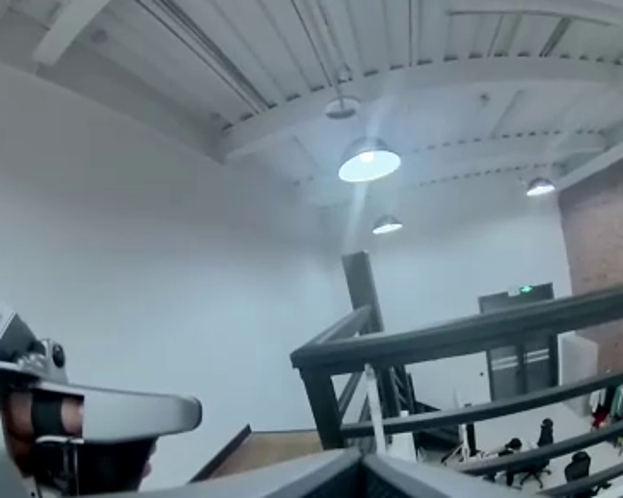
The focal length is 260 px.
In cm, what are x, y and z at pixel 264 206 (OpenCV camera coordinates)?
(-64.7, -59.2, 369.7)

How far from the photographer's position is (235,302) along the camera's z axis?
8.588ft

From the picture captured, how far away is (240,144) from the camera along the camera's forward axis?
2.819 meters

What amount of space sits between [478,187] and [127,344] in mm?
6698

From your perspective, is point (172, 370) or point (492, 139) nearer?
point (172, 370)

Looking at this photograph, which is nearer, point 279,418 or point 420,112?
point 279,418

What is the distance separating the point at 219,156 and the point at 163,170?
81.0cm

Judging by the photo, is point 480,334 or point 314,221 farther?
point 314,221

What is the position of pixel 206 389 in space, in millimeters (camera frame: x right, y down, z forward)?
(-906, 1087, 1892)

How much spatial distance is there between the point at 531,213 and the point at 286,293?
5.847 metres

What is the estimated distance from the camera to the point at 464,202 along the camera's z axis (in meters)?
5.437

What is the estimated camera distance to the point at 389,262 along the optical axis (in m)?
5.808

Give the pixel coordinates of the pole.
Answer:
[375,418]

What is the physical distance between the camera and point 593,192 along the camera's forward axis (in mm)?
3531

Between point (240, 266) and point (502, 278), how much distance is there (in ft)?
18.159

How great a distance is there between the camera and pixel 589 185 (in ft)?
11.882

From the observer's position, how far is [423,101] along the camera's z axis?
2906mm

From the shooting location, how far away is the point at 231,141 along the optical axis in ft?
9.399
